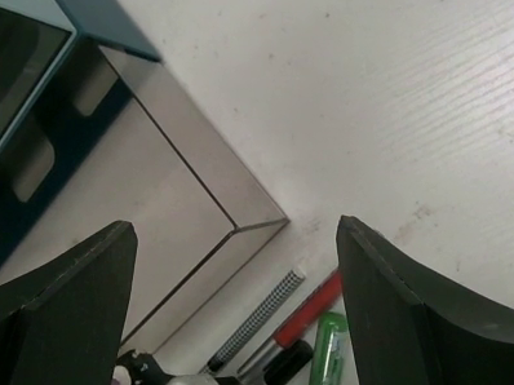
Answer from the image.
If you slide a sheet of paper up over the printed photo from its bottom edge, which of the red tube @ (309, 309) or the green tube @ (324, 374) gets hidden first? The green tube.
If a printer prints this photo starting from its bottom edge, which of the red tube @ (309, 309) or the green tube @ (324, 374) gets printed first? The green tube.
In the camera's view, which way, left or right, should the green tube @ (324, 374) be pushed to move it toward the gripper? Left.
